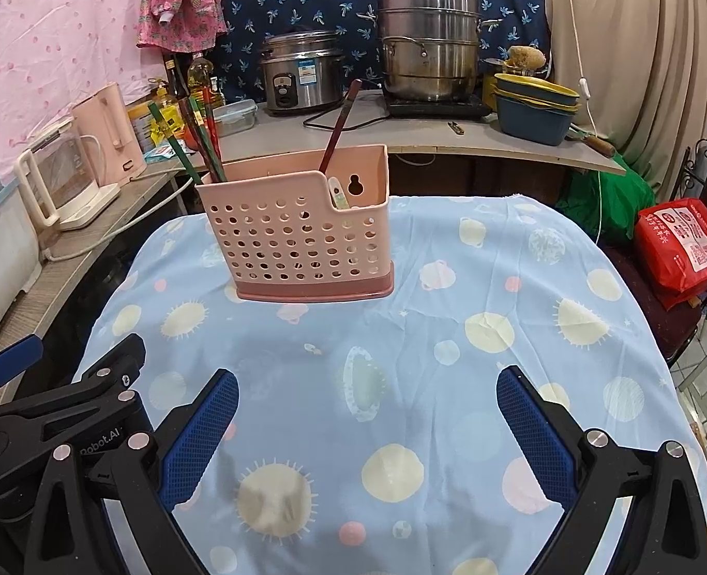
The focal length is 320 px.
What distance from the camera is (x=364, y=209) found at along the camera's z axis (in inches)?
10.84

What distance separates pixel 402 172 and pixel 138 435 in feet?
2.52

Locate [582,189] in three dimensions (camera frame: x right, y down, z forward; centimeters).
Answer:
(63.7, -27.5, 69.8)

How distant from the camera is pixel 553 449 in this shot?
0.06m

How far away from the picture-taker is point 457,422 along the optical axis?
233 mm

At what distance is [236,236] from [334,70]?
0.77m

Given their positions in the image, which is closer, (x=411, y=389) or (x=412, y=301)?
(x=411, y=389)

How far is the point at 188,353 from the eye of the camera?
12.26 inches

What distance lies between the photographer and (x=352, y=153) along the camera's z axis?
0.30 m

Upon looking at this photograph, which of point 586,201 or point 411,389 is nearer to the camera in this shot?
point 411,389

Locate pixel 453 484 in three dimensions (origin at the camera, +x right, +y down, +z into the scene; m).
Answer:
(0.072, 0.146, 0.197)

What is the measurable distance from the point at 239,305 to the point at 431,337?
21.7 centimetres

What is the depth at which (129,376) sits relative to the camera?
0.369ft

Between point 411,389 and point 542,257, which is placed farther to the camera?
point 542,257

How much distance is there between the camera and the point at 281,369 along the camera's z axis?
0.951 feet

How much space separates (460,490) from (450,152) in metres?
0.60

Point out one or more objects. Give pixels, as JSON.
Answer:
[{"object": "red bag", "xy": [687, 241]}, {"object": "pale spoon handle", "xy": [338, 192]}]

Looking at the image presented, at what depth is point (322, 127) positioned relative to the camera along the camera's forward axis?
2.318 ft
